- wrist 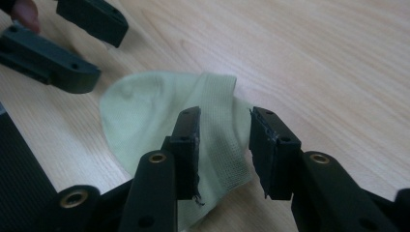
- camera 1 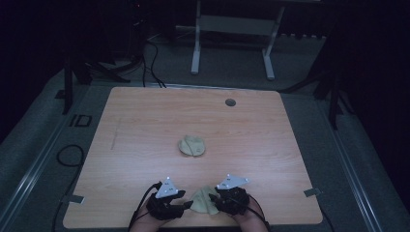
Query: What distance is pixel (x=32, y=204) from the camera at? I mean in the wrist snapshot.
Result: 0.118 metres
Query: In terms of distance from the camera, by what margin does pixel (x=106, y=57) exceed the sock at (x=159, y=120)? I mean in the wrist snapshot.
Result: 0.043 metres
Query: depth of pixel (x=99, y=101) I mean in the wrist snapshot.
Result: 0.144 metres
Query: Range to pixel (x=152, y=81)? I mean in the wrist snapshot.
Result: 0.128 metres
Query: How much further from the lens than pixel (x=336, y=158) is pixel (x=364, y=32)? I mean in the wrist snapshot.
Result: 0.036 metres
